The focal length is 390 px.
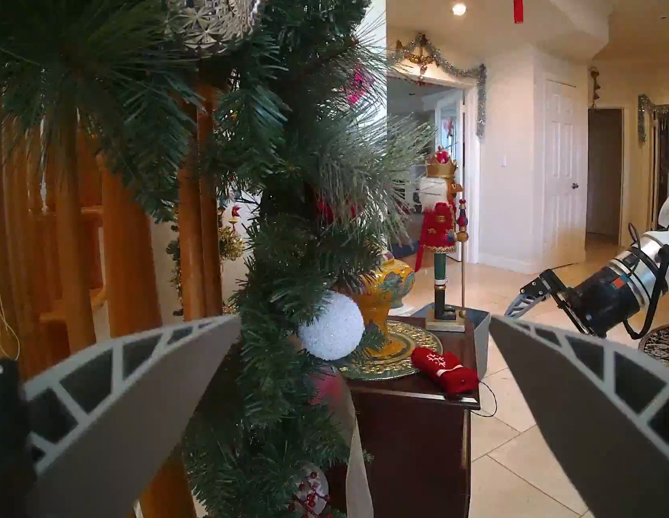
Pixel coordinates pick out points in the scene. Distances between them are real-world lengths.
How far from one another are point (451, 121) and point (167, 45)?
4434mm

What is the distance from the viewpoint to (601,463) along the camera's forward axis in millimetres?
67

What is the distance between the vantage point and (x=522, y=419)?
5.064 feet

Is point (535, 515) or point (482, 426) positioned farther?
point (482, 426)

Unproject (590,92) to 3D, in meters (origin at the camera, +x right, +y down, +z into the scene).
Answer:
(3.232, -2.063, 4.269)

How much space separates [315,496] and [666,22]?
490.6 cm

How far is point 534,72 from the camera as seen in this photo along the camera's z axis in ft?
10.777

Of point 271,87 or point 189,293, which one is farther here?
point 189,293

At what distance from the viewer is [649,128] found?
4.002 metres

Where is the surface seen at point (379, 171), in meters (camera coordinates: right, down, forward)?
(0.037, -0.071, 0.313)

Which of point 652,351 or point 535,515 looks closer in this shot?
point 535,515

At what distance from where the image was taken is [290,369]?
341 millimetres

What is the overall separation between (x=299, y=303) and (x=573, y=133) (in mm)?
4465

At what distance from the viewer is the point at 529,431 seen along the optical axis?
146.3 centimetres

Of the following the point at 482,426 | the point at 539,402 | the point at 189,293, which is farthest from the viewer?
the point at 482,426

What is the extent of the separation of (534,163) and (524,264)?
1010 mm

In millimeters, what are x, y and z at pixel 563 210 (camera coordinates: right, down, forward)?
(2403, -478, 3798)

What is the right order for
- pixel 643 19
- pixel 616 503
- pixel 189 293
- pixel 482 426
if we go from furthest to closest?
1. pixel 643 19
2. pixel 482 426
3. pixel 189 293
4. pixel 616 503

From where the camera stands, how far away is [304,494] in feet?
1.486

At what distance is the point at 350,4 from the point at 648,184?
5483 millimetres

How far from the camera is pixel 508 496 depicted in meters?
1.158

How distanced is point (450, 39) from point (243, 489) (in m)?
3.990

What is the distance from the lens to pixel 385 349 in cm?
70.7
